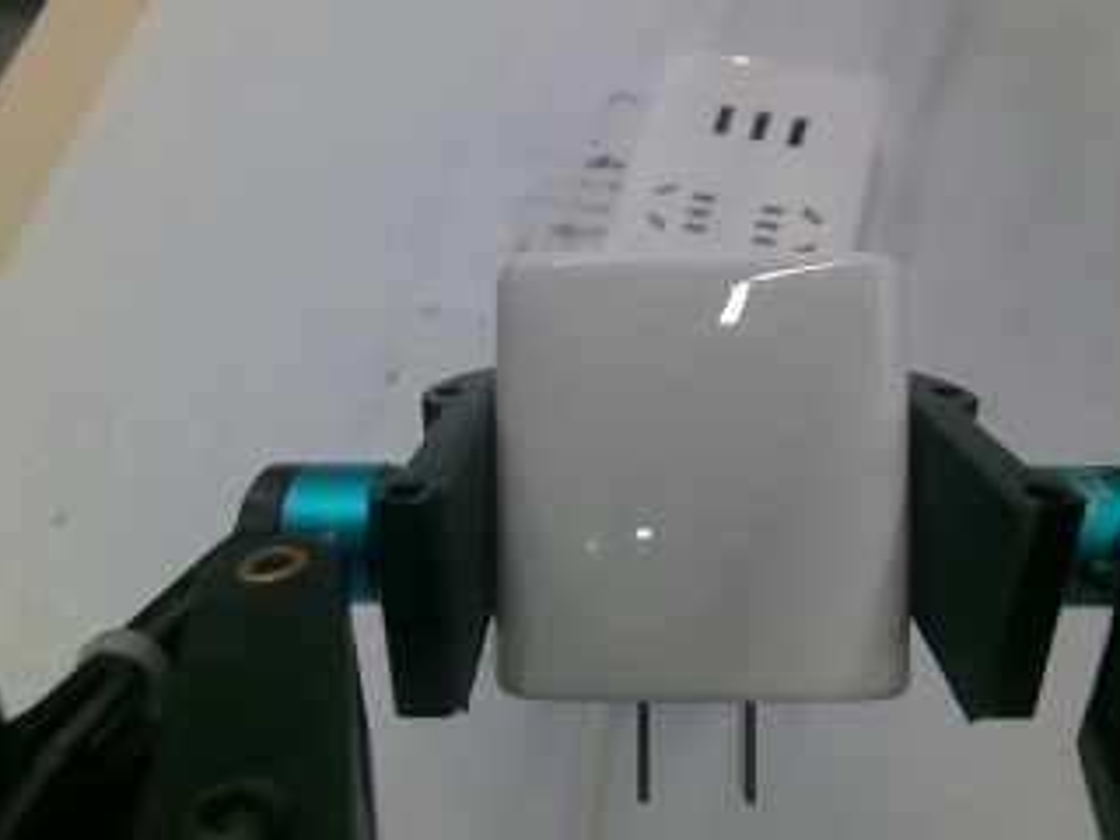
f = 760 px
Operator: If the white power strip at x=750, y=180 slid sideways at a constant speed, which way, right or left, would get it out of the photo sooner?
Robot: Right.
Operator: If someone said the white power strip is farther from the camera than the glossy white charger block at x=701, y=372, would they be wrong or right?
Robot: Right.
